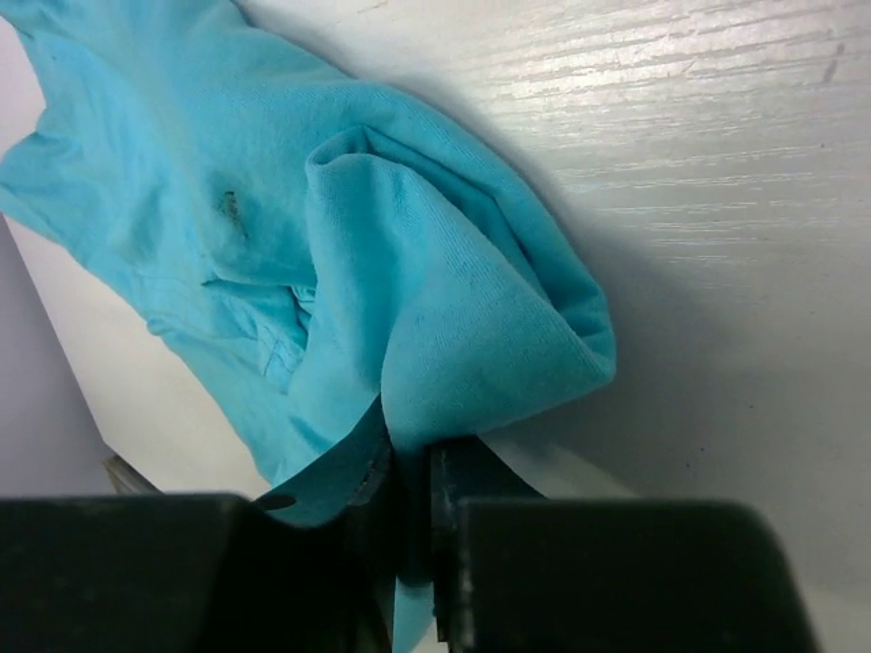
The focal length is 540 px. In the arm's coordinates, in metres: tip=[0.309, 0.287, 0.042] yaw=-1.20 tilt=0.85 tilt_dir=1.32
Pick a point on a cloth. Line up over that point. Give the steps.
Cloth: at (316, 238)
Spot straight below the gripper: (457, 378)
Error right in the picture ≈ -0.014 m
Error up in the picture ≈ 0.046 m
Picture right, in the arm's axes = (cos(yaw), sin(yaw)) = (cos(-1.20), sin(-1.20)) = (0.362, -0.932)
Picture up, in the arm's axes = (-sin(yaw), cos(yaw)) = (0.932, 0.362)
Move = error right * picture right + error up * picture up = -0.014 * (0.362, -0.932) + 0.046 * (0.932, 0.362) = (0.038, 0.030) m
Target = tip + move = (0.309, 0.287) + (0.038, 0.030) = (0.347, 0.317) m
Distance to move = sqrt(0.038^2 + 0.030^2) = 0.048 m
Lined up already (within 0.02 m)? 0.048 >= 0.02, so no
